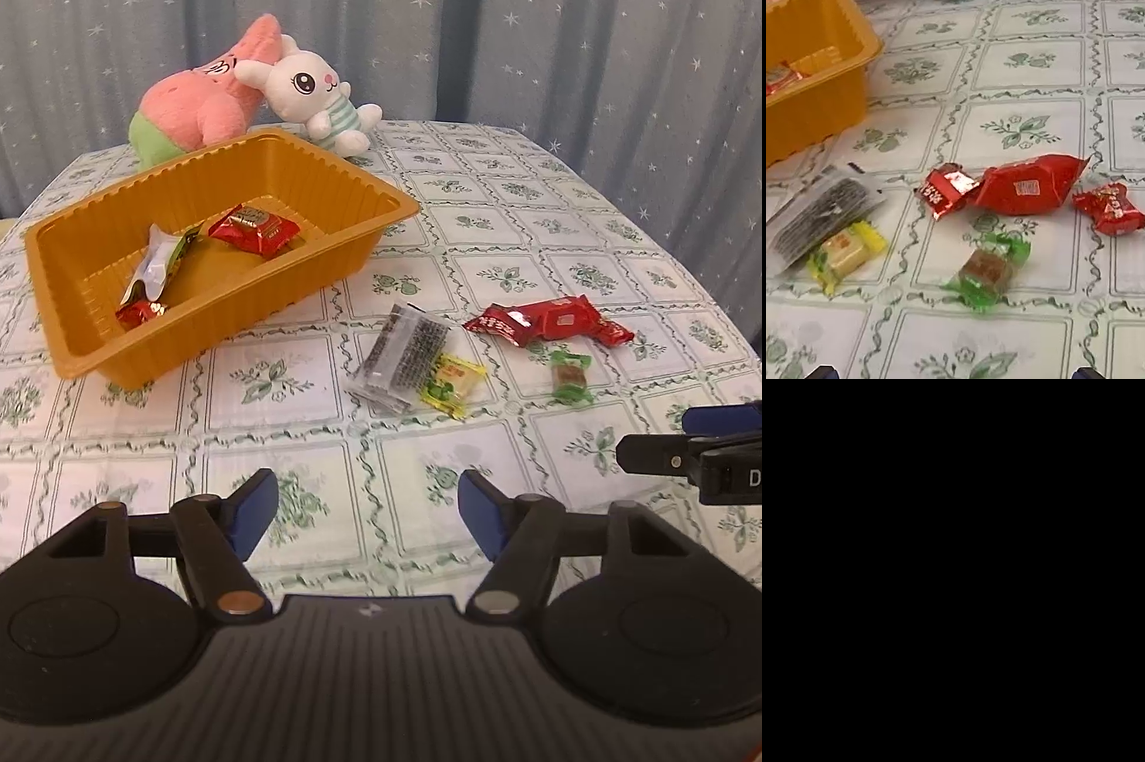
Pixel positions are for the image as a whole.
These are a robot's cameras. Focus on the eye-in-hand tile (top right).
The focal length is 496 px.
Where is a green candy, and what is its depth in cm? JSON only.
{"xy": [989, 273], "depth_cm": 23.3}
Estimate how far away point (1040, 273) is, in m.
0.24
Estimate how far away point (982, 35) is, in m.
0.41
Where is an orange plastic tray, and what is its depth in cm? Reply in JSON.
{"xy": [798, 118], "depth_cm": 33.1}
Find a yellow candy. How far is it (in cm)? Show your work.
Pixel: (846, 255)
Edge pixels: (815, 279), (876, 230)
Span in the image = √((876 − 815)² + (279 − 230)²) = 78 px
Physical span ≈ 4.5 cm
Depth = focal length × physical span / span in the image = 496 × 4.5 / 78 = 28.6 cm
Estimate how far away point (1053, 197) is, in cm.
24.8
